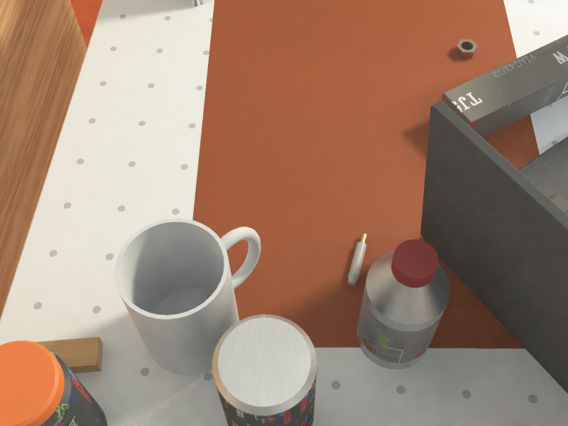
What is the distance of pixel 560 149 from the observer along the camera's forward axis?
0.648 m

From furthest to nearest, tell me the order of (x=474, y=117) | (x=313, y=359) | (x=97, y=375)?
1. (x=474, y=117)
2. (x=97, y=375)
3. (x=313, y=359)

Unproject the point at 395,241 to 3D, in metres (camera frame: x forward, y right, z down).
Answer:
(0.611, 0.100, 0.026)

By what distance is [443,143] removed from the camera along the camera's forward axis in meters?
0.455

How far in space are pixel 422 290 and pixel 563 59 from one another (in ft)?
1.129

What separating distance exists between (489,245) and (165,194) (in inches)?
11.93

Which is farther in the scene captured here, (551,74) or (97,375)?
(551,74)

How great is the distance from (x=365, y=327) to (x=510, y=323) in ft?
0.401

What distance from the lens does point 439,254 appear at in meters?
0.593

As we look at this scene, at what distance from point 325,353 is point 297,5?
41.6cm

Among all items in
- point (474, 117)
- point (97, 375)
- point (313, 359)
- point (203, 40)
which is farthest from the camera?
point (203, 40)

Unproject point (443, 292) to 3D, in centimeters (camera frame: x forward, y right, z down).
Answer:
(47.6, 11.1, 5.5)

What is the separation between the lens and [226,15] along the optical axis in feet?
2.533

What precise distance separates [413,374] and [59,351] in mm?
283

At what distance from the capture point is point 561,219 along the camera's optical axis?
1.277 feet

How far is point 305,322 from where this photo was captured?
571 mm

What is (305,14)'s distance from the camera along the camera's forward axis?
0.771 m

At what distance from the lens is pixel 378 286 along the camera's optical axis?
0.476 metres

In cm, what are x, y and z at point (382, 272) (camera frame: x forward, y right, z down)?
(47.6, 6.8, 4.2)

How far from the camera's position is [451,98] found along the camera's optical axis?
64.9cm

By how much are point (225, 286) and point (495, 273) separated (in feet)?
0.664

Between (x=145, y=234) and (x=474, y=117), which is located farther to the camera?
(x=474, y=117)

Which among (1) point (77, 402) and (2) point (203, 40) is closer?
(1) point (77, 402)
